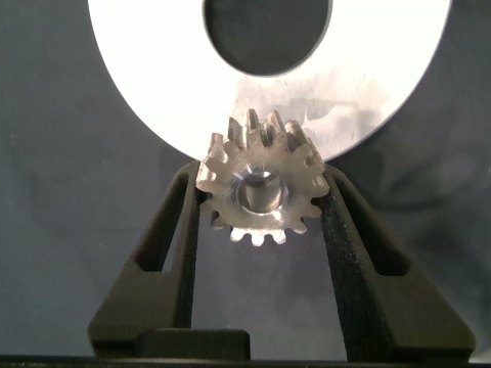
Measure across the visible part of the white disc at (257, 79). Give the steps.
Physical span: about 13.2 cm
Opposite edges: (114, 79), (418, 79)
Span in the image = 418 - 114 = 304 px
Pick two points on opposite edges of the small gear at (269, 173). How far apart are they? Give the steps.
Physical span: about 3.9 cm
Opposite edges: (212, 212), (312, 145)
Span in the image = sqrt((312 - 212)^2 + (212 - 145)^2) = 120 px
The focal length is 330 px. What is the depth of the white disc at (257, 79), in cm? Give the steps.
Distance = focal length * physical span / span in the image = 330 * 13.2 / 304 = 14.3 cm
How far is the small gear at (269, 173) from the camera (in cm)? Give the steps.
Distance = focal length * physical span / span in the image = 330 * 3.9 / 120 = 10.7 cm
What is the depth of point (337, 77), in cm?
14.3
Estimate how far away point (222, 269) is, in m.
0.192
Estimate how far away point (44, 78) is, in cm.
14.9
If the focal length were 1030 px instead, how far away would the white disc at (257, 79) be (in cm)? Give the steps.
Distance = focal length * physical span / span in the image = 1030 * 13.2 / 304 = 44.7 cm
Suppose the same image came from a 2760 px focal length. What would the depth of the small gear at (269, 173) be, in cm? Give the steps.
Distance = focal length * physical span / span in the image = 2760 * 3.9 / 120 = 89.7 cm
